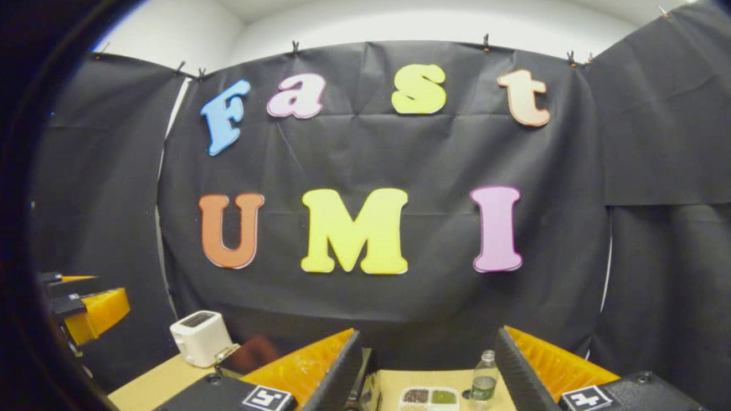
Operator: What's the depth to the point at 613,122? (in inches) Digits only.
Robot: 24.4
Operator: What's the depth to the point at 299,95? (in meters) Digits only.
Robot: 0.973
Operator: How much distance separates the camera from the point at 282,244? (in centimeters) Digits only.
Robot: 90.9
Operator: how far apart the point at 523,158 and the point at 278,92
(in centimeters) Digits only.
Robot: 100.7
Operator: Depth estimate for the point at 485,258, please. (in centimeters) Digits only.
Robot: 76.9
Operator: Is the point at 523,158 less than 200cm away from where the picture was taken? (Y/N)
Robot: Y
